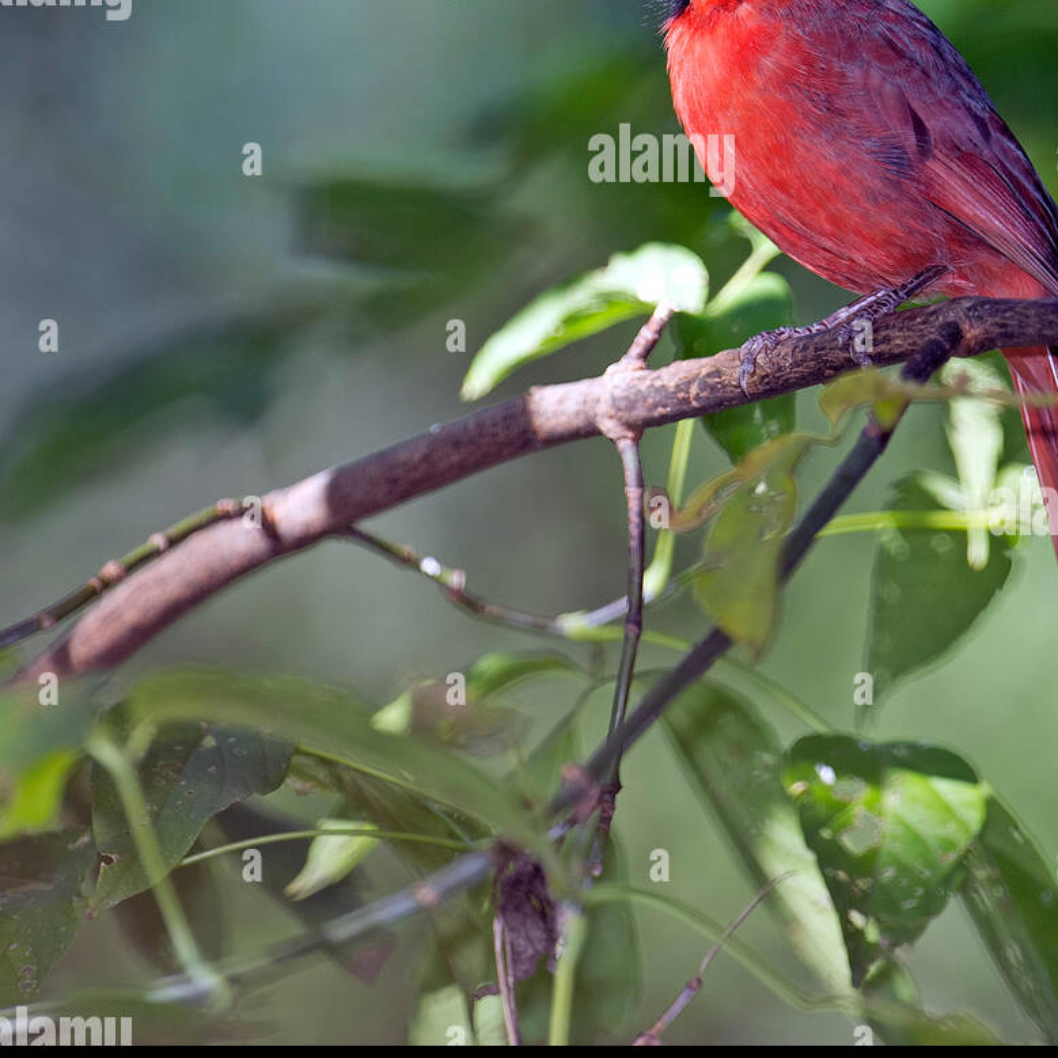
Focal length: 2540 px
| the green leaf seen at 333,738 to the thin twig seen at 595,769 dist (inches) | 3.1 |
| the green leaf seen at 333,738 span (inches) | 3.3 |
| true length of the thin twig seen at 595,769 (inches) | 9.7 |
